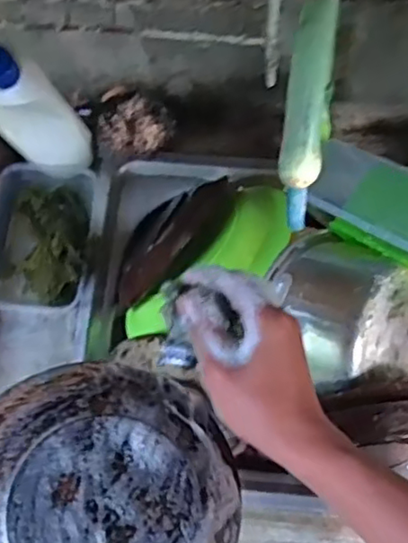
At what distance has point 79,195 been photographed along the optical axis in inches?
30.30

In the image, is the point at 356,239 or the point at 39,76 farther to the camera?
the point at 39,76

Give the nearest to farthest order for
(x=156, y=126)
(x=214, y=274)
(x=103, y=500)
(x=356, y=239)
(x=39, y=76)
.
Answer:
(x=103, y=500)
(x=214, y=274)
(x=356, y=239)
(x=39, y=76)
(x=156, y=126)

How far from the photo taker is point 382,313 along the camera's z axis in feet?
1.75

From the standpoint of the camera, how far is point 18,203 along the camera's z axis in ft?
2.51

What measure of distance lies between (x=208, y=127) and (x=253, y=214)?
0.617 ft

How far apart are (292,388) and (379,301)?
17.0cm

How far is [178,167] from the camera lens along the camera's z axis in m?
0.77

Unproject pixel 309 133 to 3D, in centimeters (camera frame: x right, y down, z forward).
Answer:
(7.2, -9.3, 42.7)

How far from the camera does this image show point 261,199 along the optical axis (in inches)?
24.94

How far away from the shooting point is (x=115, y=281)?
0.73m

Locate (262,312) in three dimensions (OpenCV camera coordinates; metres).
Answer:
(0.039, 0.027, 0.405)

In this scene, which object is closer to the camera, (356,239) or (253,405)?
(253,405)

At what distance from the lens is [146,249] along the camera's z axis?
2.176 feet

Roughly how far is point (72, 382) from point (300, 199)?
20.9 cm

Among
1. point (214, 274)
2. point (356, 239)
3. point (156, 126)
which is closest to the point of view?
point (214, 274)

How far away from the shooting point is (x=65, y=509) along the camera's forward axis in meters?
0.37

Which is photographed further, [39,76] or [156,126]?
[156,126]

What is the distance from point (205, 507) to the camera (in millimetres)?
403

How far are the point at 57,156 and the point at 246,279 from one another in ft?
1.26

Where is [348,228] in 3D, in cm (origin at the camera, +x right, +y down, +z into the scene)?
(13.7, -4.1, 58.8)

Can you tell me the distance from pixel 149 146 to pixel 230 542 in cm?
47.4

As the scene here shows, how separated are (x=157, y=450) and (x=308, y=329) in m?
0.21
